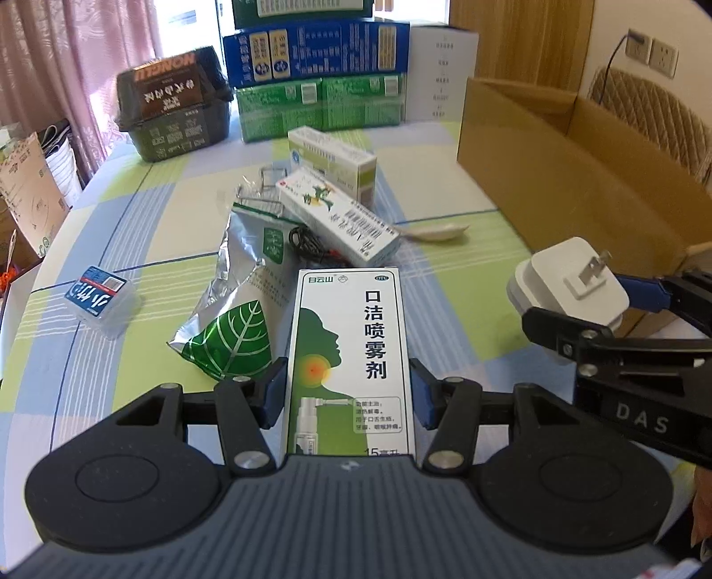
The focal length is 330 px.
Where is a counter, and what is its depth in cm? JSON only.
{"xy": [147, 214], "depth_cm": 38.0}
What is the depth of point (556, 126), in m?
0.397
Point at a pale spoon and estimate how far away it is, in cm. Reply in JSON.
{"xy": [438, 232], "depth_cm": 33.5}
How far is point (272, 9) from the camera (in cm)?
33.4
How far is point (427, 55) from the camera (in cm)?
45.5
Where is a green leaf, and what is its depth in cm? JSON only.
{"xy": [232, 330], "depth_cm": 20.7}
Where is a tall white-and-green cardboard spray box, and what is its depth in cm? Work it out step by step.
Position in the image: (349, 356)
Opposite edges: (288, 364), (408, 361)
Size in pixels = √((408 − 288)² + (364 − 361)²) = 120 px
Physical size ≈ 4.9 cm
Distance from the camera = focal length × physical size / size in pixels = 330 × 4.9 / 120 = 13.5 cm
